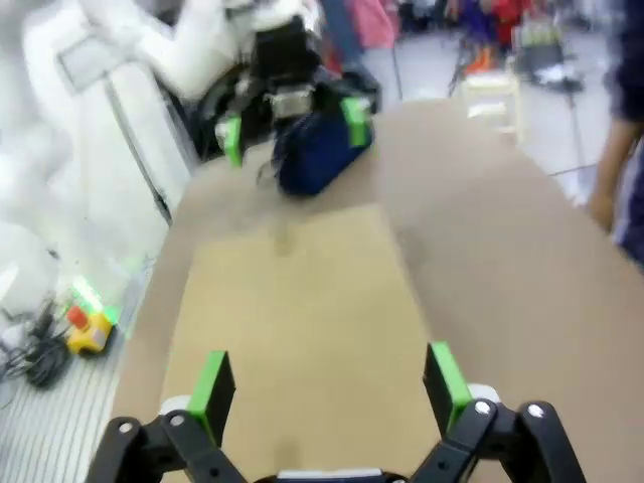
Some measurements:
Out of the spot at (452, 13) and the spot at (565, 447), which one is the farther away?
My answer is the spot at (452, 13).

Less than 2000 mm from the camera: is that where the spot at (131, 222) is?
Yes.

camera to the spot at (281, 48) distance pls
It's roughly 289 mm from the lens.

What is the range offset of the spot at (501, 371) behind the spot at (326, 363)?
Close to 40 mm.

